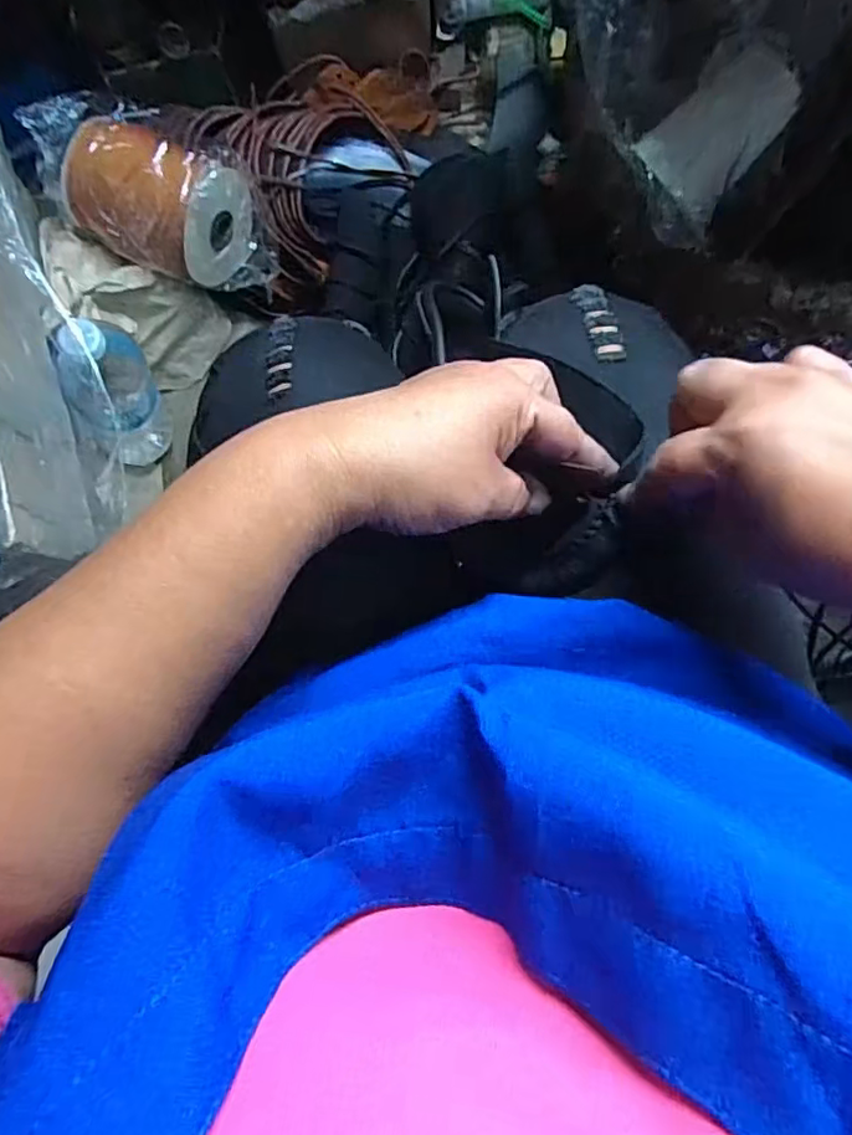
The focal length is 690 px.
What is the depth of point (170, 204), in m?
0.604
